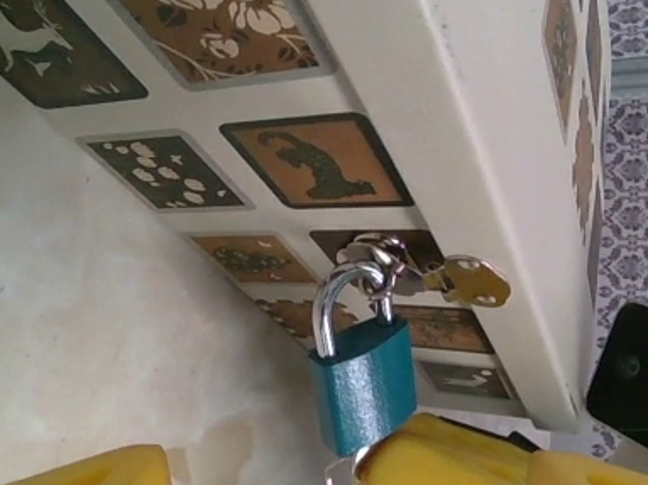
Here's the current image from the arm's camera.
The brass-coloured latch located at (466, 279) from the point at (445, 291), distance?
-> 1.0 cm
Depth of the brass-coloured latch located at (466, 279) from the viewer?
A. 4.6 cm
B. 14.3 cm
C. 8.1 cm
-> B
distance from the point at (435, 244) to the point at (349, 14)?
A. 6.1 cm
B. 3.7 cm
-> A
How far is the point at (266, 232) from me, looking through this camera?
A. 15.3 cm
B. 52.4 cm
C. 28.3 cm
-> A
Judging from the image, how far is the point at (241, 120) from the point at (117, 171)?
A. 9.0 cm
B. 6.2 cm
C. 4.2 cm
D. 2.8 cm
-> C
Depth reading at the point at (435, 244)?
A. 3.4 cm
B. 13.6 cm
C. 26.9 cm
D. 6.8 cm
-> B
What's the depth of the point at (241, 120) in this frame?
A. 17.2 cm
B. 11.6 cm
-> B
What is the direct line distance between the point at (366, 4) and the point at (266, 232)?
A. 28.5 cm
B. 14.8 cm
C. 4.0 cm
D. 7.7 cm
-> D
